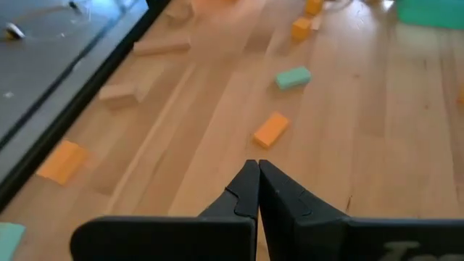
Input: Gripper-to-teal block at pixel [295, 77] alignment offset, please. Give it in metres. Answer in JSON. Count left and up as positive.
Output: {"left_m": -0.103, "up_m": 0.004}
Input: Along the gripper's forward direction, how far do the fingertips have left to the teal block at pixel [295, 77] (metres)? Answer in JSON.
Output: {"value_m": 0.351}
